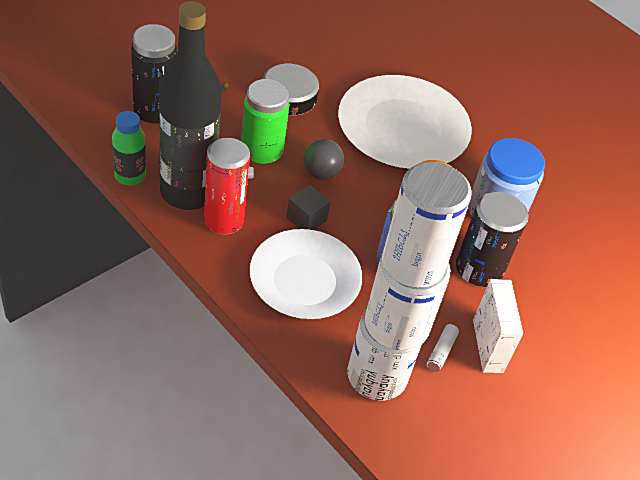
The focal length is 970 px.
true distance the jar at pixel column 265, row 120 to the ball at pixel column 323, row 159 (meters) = 0.1
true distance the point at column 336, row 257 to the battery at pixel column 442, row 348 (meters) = 0.2
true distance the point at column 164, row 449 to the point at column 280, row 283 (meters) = 0.9
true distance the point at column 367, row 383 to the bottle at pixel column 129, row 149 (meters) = 0.4
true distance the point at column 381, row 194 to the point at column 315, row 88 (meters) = 0.2
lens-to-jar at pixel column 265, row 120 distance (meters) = 1.3
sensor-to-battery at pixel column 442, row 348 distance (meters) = 1.2
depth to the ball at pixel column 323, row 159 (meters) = 1.3
